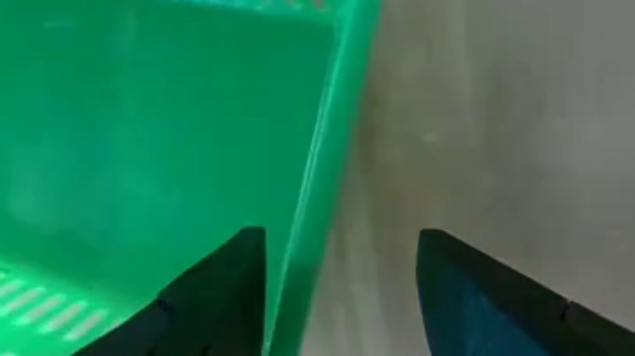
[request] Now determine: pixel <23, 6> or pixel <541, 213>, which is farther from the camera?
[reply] pixel <23, 6>
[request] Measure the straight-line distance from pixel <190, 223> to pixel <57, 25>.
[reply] 6.9 centimeters
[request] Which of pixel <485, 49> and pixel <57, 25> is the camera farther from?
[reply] pixel <57, 25>
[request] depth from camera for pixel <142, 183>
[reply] 15.7 centimeters
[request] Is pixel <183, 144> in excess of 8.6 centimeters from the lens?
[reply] yes
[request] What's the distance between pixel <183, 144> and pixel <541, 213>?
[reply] 9.3 centimeters
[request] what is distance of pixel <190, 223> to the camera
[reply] 15.5 centimeters
